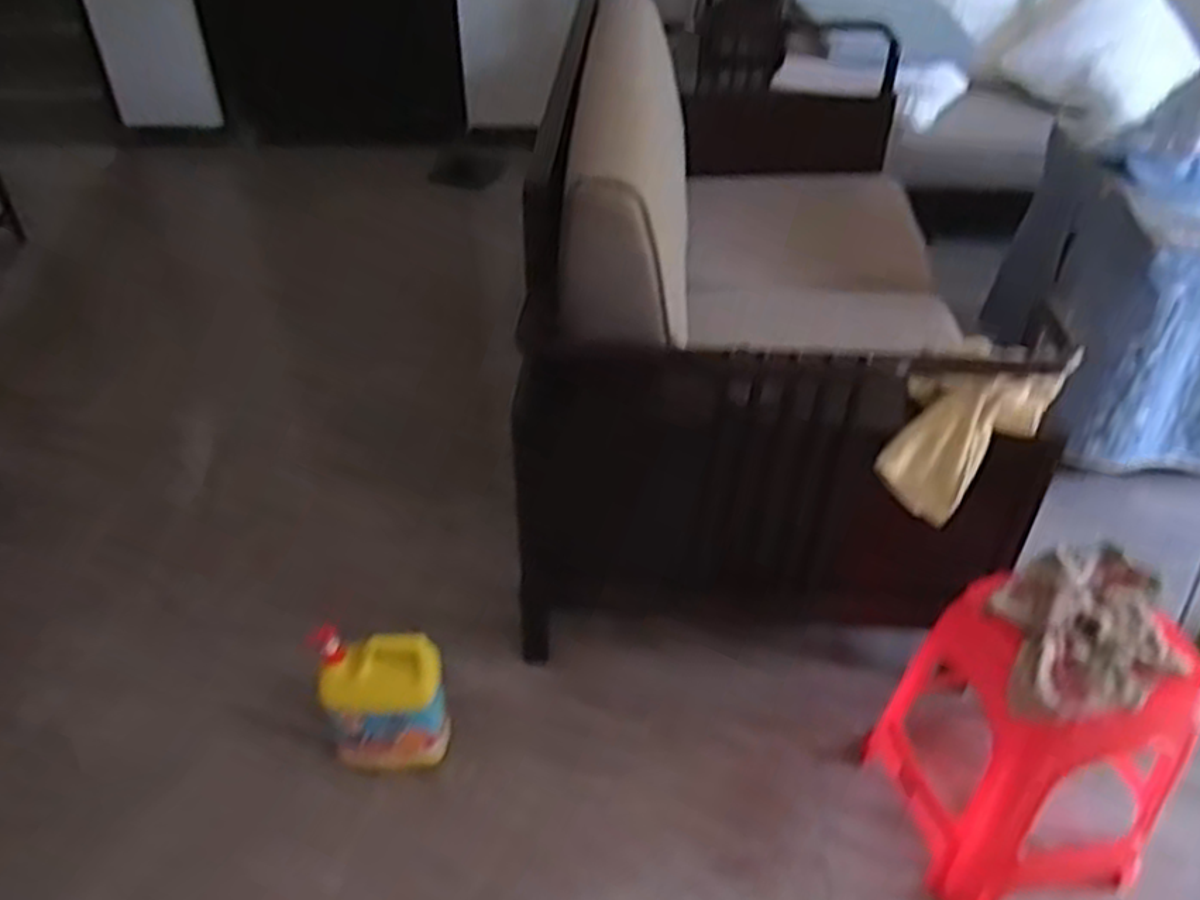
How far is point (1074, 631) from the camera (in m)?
1.275
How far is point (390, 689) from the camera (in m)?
1.568
